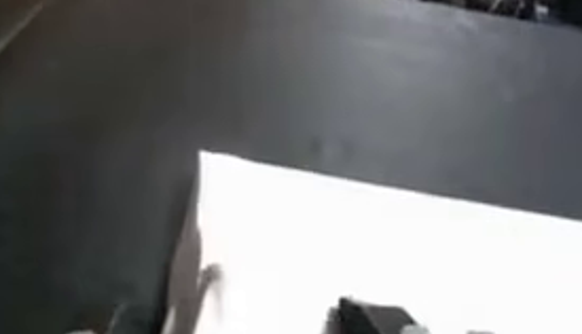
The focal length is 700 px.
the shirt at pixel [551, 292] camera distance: 29.0 cm
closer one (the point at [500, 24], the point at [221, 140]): the point at [221, 140]
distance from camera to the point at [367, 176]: 34.8 cm
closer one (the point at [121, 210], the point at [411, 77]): the point at [121, 210]
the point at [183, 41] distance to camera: 44.6 cm
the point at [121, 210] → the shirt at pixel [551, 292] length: 17.6 cm
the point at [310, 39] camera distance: 49.2 cm
